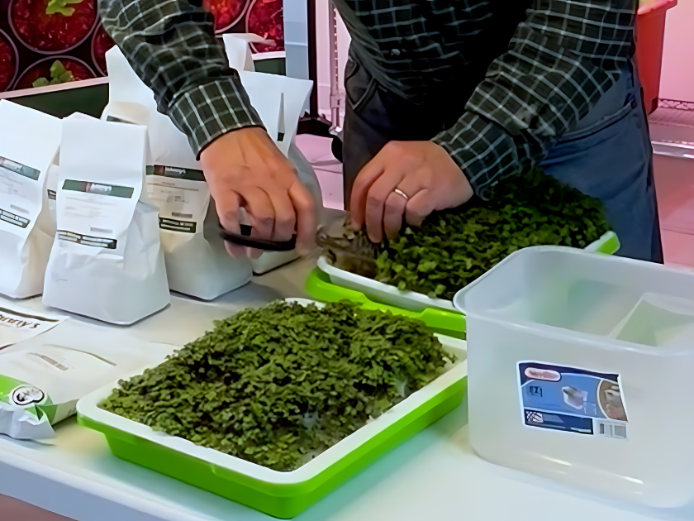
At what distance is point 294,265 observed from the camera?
3.74 ft

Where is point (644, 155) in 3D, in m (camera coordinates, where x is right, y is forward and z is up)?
(0.44, 1.20, 0.15)

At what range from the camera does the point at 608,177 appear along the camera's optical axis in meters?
1.16

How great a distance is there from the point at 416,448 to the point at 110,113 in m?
0.65

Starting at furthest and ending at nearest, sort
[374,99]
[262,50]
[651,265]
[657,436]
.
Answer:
1. [262,50]
2. [374,99]
3. [651,265]
4. [657,436]

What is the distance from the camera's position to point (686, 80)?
267 centimetres

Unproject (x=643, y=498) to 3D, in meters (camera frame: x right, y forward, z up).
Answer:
(0.23, 0.62, -0.18)

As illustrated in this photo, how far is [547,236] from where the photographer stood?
0.93 meters

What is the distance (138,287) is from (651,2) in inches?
73.4

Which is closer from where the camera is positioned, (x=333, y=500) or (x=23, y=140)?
(x=333, y=500)

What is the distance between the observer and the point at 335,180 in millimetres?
2740

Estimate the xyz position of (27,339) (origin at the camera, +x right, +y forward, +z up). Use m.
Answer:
(-0.35, 0.89, -0.09)

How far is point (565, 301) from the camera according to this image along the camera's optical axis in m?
0.80

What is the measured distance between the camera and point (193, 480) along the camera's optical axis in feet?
2.09

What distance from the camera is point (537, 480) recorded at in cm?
65

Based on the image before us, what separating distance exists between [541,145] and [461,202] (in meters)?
0.12

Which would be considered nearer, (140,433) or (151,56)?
(140,433)

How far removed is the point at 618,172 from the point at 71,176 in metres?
0.74

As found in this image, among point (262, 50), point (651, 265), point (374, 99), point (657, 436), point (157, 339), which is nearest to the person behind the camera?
point (657, 436)

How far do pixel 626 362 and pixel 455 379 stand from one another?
172 millimetres

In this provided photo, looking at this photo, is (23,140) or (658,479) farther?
(23,140)

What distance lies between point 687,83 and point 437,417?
2.31 meters

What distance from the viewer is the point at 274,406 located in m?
0.64
